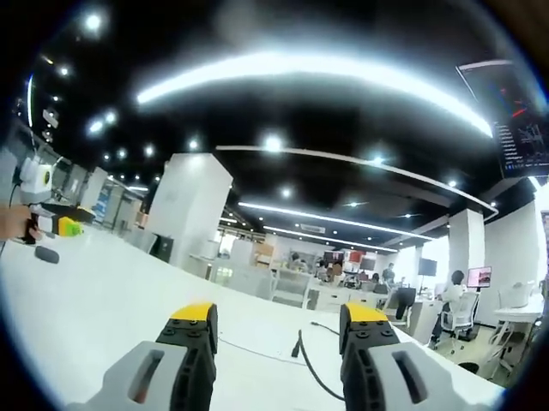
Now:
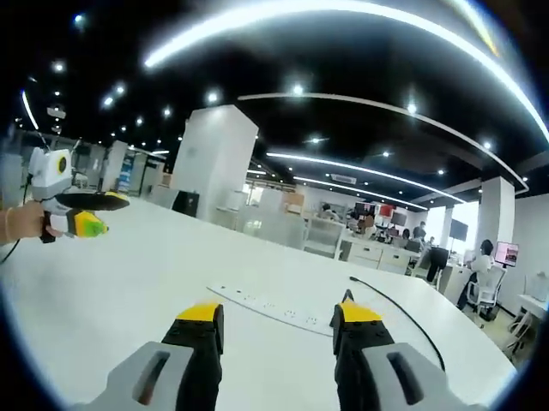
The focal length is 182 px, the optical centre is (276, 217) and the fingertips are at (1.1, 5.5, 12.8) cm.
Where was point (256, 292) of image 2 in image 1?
[229, 331]
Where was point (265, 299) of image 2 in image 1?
[240, 337]
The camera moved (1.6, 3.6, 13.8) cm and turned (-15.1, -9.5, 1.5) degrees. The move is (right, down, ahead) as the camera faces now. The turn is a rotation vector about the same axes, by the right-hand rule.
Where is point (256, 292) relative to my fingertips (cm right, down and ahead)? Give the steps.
In image 1: (229, 331)
Lens distortion: too large to triangulate
Depth by eye ≈ 36.4 cm
Right of the camera ≈ -4.4 cm
Down from the camera ≈ 16.0 cm
From the fingertips = (right, down, depth) - fingertips = (-4.4, 16.0, 36.4) - (1.1, 5.5, 12.8) = (-5.5, 10.5, 23.6) cm
Would the fingertips close on that exact spot? no
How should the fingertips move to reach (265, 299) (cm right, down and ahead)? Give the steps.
In image 1: (240, 337)
Lens distortion: too large to triangulate
Depth by eye ≈ 34.4 cm
Right of the camera ≈ -2.3 cm
Down from the camera ≈ 16.7 cm
From the fingertips = (right, down, depth) - fingertips = (-2.3, 16.7, 34.4) - (1.1, 5.5, 12.8) = (-3.4, 11.2, 21.6) cm
Would the fingertips close on that exact spot? no
